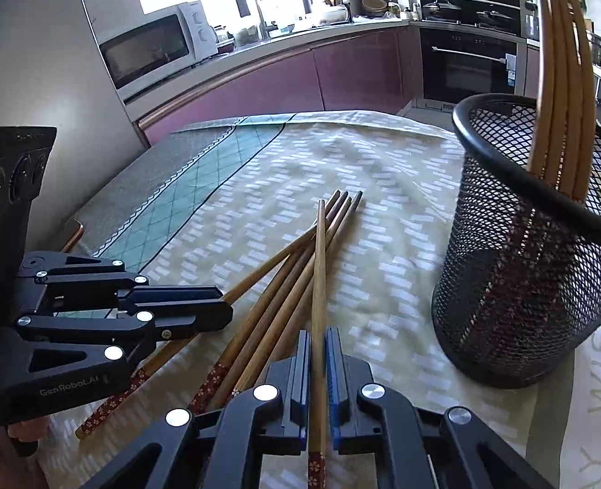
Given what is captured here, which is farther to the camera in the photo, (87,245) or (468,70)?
(468,70)

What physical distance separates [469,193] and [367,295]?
8.1cm

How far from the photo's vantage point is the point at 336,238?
174 mm

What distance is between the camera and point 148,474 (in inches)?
1.79

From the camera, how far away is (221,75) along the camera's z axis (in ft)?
2.138

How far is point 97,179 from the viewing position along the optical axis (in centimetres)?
40.4

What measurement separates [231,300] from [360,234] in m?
0.088

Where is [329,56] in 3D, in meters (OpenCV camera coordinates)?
(0.110, -0.809, 1.008)

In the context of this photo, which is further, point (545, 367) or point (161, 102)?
point (161, 102)

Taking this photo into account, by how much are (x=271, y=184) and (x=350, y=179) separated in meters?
0.068

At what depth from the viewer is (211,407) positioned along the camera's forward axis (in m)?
0.112

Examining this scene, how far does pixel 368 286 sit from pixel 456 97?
7.795ft

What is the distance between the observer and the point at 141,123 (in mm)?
519

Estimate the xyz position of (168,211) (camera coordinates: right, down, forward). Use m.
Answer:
(-0.130, -0.034, 0.254)

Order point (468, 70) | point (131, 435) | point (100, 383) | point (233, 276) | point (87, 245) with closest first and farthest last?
point (100, 383) → point (131, 435) → point (233, 276) → point (87, 245) → point (468, 70)

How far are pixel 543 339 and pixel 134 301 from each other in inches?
6.90

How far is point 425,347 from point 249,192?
0.184m

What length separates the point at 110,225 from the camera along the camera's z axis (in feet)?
0.909

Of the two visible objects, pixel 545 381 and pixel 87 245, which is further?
pixel 87 245

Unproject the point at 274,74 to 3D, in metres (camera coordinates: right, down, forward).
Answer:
(-0.091, -0.561, 0.804)

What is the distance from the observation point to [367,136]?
0.258 meters

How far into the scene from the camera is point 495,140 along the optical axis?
0.084m

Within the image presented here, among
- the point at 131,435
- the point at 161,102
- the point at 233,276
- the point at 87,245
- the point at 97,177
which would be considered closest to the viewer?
the point at 131,435
